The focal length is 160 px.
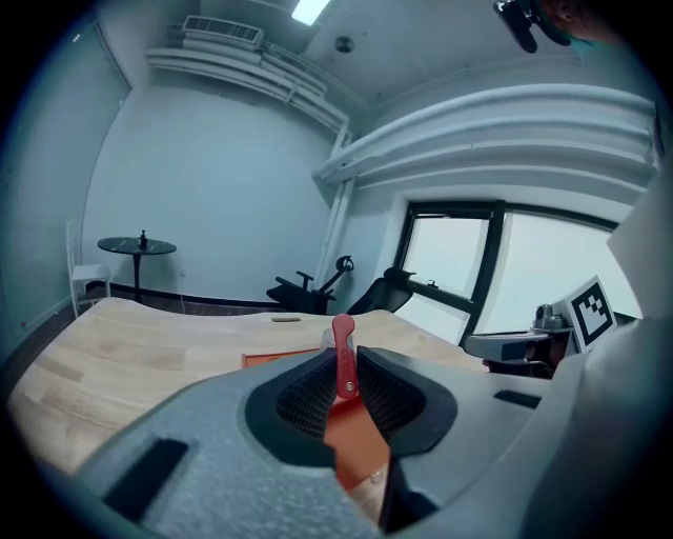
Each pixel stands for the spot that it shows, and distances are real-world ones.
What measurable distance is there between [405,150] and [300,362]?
5.026ft

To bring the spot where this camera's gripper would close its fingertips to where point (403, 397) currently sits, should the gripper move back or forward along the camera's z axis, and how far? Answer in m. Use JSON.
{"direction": "back", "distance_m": 0.047}

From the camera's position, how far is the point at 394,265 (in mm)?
1671

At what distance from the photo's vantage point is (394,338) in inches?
25.32

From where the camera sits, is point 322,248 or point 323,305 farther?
point 322,248

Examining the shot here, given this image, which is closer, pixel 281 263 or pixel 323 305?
pixel 323 305

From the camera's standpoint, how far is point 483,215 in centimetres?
102.4

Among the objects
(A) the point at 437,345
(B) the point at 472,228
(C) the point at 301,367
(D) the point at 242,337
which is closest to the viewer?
(C) the point at 301,367

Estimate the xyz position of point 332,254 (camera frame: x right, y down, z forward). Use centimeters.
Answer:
(-9.9, -19.8, 196.5)

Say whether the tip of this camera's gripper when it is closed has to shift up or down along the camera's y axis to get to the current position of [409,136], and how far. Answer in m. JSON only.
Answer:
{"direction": "up", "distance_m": 1.080}

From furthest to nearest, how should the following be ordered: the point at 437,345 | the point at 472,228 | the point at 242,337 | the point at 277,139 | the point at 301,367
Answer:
the point at 277,139, the point at 472,228, the point at 437,345, the point at 242,337, the point at 301,367

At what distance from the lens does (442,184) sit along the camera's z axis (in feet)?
3.629

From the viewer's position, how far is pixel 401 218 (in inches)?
62.57

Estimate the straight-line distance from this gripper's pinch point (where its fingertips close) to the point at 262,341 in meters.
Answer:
0.410

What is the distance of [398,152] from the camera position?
3.675ft

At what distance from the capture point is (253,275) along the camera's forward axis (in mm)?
1880

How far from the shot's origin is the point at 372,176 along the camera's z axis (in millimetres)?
1707

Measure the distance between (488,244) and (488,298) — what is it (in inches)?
16.24

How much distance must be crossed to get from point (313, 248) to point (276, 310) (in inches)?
39.24

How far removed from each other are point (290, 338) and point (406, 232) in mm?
1574

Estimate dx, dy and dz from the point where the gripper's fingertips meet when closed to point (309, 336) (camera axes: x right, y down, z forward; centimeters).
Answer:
(-11.3, 17.1, 40.0)

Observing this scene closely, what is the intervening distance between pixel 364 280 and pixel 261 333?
1317 mm

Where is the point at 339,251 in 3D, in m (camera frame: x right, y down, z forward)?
(-0.022, -0.254, 2.100)

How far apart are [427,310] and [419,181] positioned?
1208 mm

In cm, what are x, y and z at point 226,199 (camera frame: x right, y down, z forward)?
(-129.9, -80.5, 149.7)

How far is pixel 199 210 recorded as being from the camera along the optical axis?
1350 mm

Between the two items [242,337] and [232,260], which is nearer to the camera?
[242,337]
